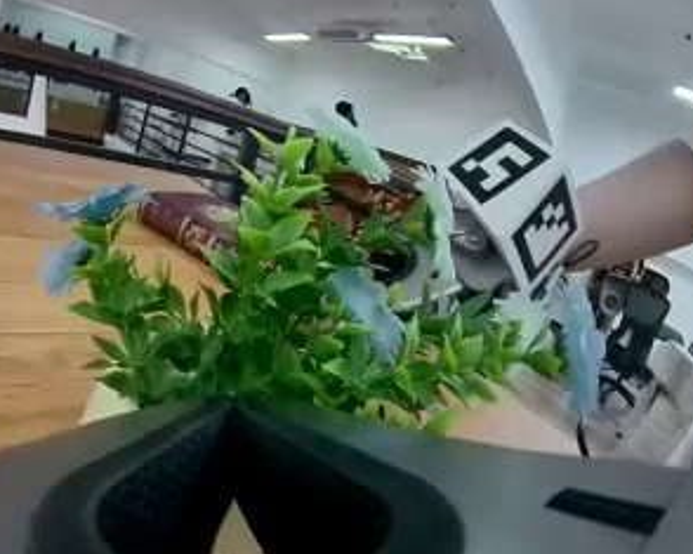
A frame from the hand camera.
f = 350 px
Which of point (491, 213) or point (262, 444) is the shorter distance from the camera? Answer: Point (262, 444), it seems.
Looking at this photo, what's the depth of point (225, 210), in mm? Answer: I'd say 488 mm.
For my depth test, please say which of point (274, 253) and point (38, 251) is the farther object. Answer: Point (38, 251) is further.
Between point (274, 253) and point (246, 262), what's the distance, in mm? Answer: My estimate is 9 mm.
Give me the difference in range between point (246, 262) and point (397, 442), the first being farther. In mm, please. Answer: Depth difference is 23 mm.
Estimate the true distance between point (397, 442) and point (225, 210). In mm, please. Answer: Best guess: 463 mm.
